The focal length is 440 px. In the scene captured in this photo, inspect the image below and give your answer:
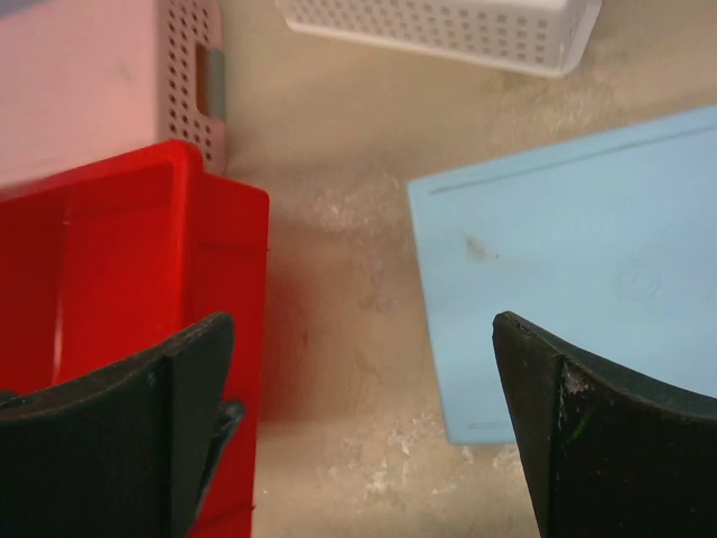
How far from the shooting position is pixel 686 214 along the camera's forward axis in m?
0.259

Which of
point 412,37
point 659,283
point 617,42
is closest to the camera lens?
point 659,283

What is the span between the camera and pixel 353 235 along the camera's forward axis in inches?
16.66

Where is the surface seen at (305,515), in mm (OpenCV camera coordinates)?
(-60, 236, 430)

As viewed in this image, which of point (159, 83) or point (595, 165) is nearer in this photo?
point (595, 165)

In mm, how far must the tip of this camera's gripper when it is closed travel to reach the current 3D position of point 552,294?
180

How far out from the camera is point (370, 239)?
0.417 m

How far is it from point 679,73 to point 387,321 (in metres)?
0.307

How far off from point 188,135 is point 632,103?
1.322ft

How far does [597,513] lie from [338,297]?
0.352 m

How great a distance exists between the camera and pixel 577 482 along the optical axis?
8.9 centimetres

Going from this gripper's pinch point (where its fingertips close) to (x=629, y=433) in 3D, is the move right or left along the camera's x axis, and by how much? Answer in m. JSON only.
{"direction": "right", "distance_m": 0.043}

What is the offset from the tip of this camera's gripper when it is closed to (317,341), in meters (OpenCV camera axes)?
(-0.046, 0.049, 0.282)

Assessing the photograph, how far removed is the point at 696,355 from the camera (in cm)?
25.5

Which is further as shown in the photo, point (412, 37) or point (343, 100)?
point (343, 100)

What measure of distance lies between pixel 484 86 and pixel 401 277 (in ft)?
0.603

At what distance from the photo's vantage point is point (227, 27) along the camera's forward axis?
486 mm

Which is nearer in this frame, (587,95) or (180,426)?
(180,426)

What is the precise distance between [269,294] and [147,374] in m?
0.361

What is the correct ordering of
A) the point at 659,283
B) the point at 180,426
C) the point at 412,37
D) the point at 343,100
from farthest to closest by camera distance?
1. the point at 343,100
2. the point at 412,37
3. the point at 659,283
4. the point at 180,426

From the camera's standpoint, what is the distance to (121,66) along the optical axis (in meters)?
0.423

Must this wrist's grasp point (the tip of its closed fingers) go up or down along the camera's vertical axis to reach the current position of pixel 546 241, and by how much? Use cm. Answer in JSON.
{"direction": "up", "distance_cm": 3.8}

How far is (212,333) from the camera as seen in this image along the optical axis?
13.1 cm

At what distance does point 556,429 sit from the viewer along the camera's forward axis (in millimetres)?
99

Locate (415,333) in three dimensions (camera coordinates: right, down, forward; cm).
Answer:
(4.4, 5.3, 39.9)

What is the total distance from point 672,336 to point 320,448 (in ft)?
1.021

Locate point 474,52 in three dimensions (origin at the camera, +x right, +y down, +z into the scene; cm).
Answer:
(9.6, -19.6, 38.5)
